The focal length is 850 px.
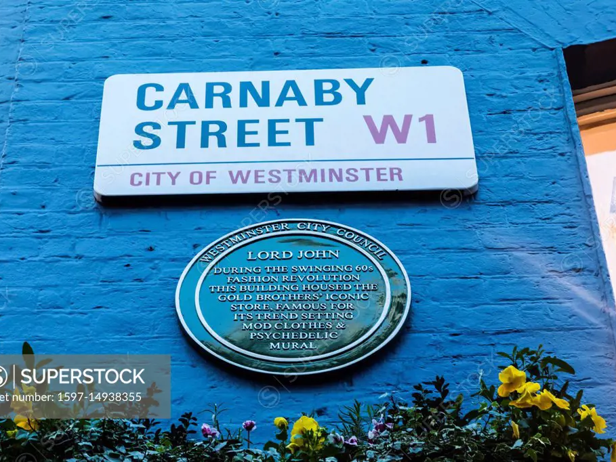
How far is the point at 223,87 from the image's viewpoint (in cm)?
465

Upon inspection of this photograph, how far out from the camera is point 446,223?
4191 millimetres

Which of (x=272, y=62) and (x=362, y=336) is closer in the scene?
(x=362, y=336)

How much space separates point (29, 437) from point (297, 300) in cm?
136

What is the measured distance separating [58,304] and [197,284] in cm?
66

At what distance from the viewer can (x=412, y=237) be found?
4142 mm

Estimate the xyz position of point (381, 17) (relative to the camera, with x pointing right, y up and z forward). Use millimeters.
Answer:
(426, 1244, 4960)

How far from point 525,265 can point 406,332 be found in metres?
0.68

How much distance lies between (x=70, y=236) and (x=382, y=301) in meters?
1.56

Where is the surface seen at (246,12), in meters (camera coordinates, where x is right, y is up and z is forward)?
(-0.36, 1.28, 5.01)

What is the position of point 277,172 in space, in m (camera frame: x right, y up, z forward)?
(-0.15, 0.29, 4.30)

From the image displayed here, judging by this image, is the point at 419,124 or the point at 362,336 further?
the point at 419,124

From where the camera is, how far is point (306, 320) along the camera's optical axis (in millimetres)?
3797

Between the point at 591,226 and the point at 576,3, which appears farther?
the point at 576,3

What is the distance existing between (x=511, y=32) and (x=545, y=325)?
1.86 metres

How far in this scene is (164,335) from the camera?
3.86m

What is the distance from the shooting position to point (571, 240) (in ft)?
13.5

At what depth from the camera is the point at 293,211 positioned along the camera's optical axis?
13.9 feet

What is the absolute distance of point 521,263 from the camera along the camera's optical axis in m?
4.05

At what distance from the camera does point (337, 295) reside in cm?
387

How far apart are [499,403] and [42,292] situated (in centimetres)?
215
